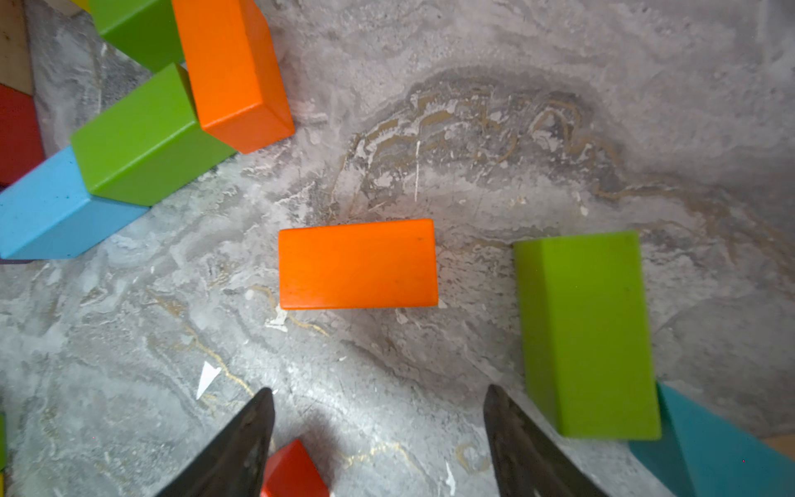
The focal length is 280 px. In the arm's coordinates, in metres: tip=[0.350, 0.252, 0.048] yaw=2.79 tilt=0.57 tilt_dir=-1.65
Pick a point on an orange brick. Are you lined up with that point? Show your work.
Orange brick: at (357, 263)
Going straight down, the gripper lands at: (395, 370)
Error right in the picture ≈ -0.010 m
Error up in the picture ≈ 0.045 m
Picture right, in the arm's axes = (cos(yaw), sin(yaw)) = (cos(2.79), sin(2.79)) = (-0.939, 0.344)
Picture up, in the arm's axes = (-sin(yaw), cos(yaw)) = (-0.344, -0.939)
Move = error right × picture right + error up × picture up = -0.010 × (-0.939, 0.344) + 0.045 × (-0.344, -0.939) = (-0.006, -0.046) m
Goal = tip + move = (0.350, 0.252) + (-0.006, -0.046) = (0.344, 0.206) m
Distance to move = √((-0.006)² + (-0.046)²) = 0.046 m
Lined up (within 0.02 m)? 0.046 ≥ 0.02, so no
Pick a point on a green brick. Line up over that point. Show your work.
Green brick: at (585, 336)
Going straight down, the gripper lands at: (395, 370)
Error right in the picture ≈ 0.066 m
Error up in the picture ≈ 0.024 m
Picture right, in the arm's axes = (cos(yaw), sin(yaw)) = (cos(2.79), sin(2.79)) = (-0.939, 0.344)
Picture up, in the arm's axes = (-sin(yaw), cos(yaw)) = (-0.344, -0.939)
Move = error right × picture right + error up × picture up = 0.066 × (-0.939, 0.344) + 0.024 × (-0.344, -0.939) = (-0.070, 0.000) m
Goal = tip + move = (0.350, 0.252) + (-0.070, 0.000) = (0.280, 0.252) m
Distance to move = √((-0.070)² + 0.000²) = 0.070 m
Lined up before moving (within 0.02 m)? 0.070 ≥ 0.02, so no
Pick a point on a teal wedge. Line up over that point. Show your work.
Teal wedge: at (709, 452)
Going straight down, the gripper lands at: (395, 370)
Error right in the picture ≈ 0.098 m
Error up in the picture ≈ -0.007 m
Picture right, in the arm's axes = (cos(yaw), sin(yaw)) = (cos(2.79), sin(2.79)) = (-0.939, 0.344)
Picture up, in the arm's axes = (-sin(yaw), cos(yaw)) = (-0.344, -0.939)
Move = error right × picture right + error up × picture up = 0.098 × (-0.939, 0.344) + (-0.007) × (-0.344, -0.939) = (-0.090, 0.040) m
Goal = tip + move = (0.350, 0.252) + (-0.090, 0.040) = (0.260, 0.292) m
Distance to move = √((-0.090)² + 0.040²) = 0.098 m
Lined up before moving (within 0.02 m)? 0.098 ≥ 0.02, so no
